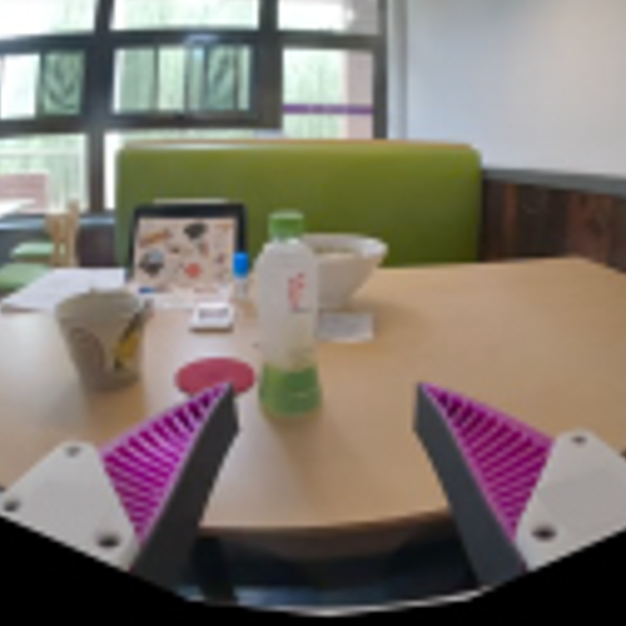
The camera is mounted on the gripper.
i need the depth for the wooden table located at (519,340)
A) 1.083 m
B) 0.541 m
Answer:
B
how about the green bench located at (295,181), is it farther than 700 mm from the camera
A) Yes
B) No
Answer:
A
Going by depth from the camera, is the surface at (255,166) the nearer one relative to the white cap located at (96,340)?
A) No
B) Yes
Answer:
A
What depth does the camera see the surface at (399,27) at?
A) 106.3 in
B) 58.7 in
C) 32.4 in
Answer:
A
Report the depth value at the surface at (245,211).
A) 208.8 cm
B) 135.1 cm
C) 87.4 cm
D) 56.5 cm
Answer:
C
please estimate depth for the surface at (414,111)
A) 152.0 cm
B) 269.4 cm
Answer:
B
